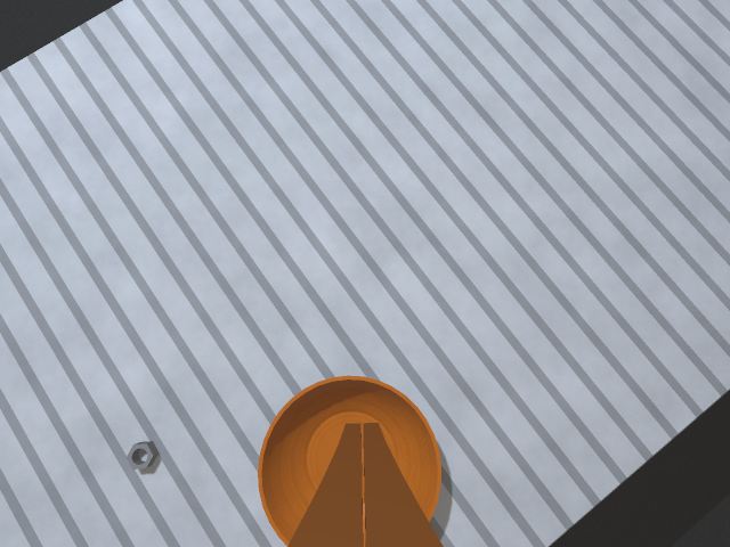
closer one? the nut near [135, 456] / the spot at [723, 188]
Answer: The nut near [135, 456]
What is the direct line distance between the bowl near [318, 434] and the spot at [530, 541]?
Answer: About 19.5cm
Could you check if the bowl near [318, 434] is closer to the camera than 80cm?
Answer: Yes
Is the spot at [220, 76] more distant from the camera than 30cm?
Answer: Yes
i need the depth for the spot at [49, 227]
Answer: About 38.4cm
